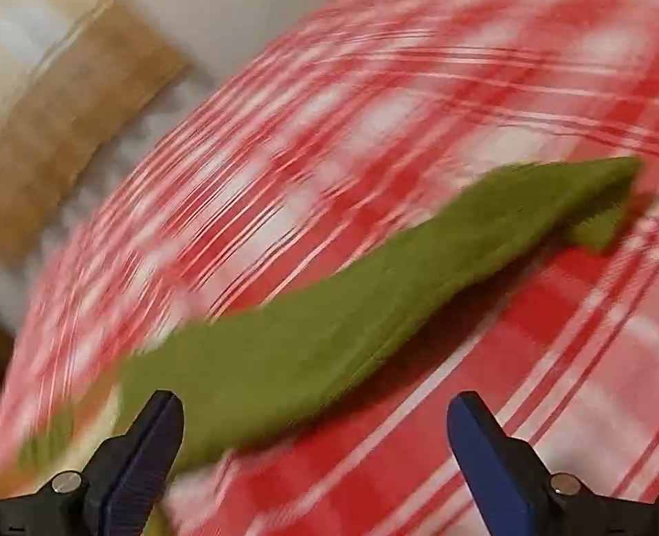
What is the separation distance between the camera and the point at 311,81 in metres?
0.630

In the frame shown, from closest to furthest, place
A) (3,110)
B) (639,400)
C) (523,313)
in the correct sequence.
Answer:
(639,400), (523,313), (3,110)

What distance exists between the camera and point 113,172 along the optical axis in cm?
183.5

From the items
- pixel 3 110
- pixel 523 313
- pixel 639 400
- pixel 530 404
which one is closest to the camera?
pixel 639 400

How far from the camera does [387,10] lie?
0.683 metres

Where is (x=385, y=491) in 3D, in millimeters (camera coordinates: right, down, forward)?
(26, 101, 172)

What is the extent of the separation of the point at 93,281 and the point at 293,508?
64.6 centimetres

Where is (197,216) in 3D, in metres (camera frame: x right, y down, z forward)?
(-0.172, -0.068, 0.531)

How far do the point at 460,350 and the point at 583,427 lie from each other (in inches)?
2.93

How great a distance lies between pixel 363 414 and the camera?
207 mm

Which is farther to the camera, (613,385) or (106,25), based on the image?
(106,25)

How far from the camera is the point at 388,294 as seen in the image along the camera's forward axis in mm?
230

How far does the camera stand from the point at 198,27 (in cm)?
168.9

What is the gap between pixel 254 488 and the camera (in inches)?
8.36

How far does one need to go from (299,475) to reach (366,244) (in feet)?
0.521

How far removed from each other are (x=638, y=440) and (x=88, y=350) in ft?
1.911

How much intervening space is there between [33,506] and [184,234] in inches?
19.29

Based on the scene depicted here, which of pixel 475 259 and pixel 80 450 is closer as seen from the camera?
pixel 475 259

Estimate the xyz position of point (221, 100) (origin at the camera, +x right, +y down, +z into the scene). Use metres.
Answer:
(-0.280, -0.443, 1.028)

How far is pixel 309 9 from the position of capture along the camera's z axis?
6.029 ft

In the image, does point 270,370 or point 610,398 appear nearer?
point 610,398

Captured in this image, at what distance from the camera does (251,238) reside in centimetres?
40.3

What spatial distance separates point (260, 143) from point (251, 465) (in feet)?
1.487
